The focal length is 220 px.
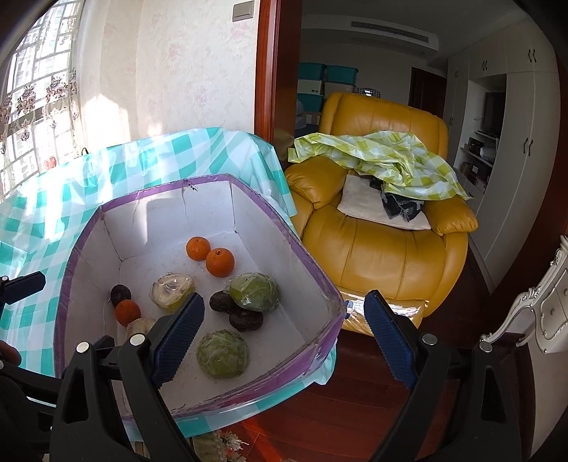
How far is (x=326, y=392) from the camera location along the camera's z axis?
2.422 feet

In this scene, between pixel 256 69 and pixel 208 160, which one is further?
pixel 256 69

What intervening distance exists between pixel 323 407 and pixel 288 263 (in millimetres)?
820

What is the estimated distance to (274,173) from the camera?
16.72 inches

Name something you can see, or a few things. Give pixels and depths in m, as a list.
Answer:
- yellow armchair (373, 248): 0.788 m

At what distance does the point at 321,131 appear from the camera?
4.163 ft

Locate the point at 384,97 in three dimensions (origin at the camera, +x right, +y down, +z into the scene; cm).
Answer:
(203.2, -281.8, 348.0)

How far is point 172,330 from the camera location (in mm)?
75

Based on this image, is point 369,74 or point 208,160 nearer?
point 208,160

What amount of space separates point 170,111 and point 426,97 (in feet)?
14.554

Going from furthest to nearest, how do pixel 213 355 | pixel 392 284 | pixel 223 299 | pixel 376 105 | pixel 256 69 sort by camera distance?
pixel 376 105 > pixel 392 284 > pixel 256 69 > pixel 223 299 > pixel 213 355

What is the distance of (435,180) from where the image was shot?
837 mm

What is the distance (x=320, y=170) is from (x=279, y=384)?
941 mm

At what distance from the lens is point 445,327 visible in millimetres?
958

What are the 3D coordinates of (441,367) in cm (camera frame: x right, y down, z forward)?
(5.2, 4.4, 4.9)

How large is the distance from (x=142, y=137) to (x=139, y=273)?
1.058 m

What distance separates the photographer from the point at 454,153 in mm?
2125

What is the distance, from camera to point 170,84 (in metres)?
0.726
